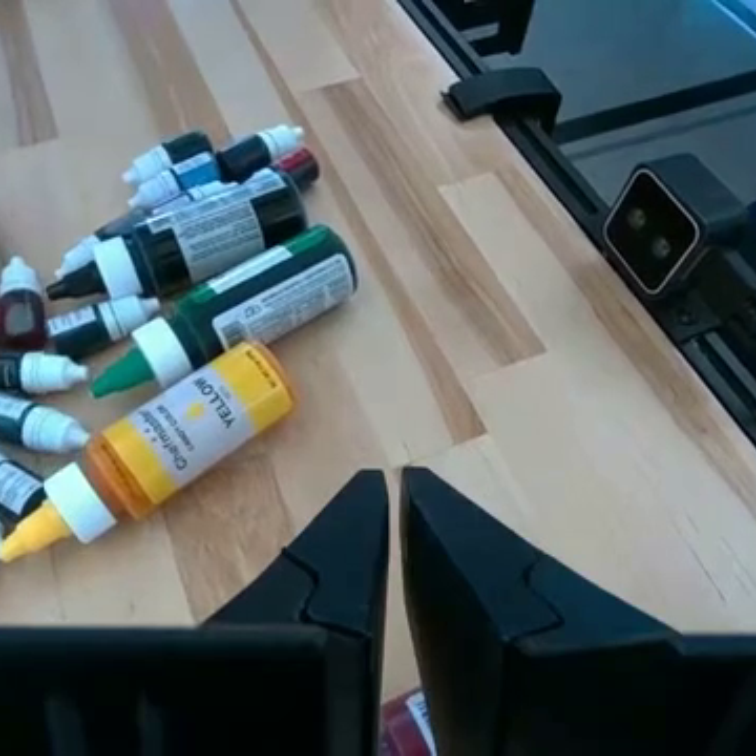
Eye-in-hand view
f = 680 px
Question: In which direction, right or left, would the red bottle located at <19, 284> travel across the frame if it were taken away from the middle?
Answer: Left

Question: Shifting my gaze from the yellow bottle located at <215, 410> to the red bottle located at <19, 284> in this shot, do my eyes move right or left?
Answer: Left

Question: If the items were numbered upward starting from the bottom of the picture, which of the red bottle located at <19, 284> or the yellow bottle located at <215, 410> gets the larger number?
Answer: The red bottle

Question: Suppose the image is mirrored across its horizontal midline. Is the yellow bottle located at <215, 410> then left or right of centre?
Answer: Left

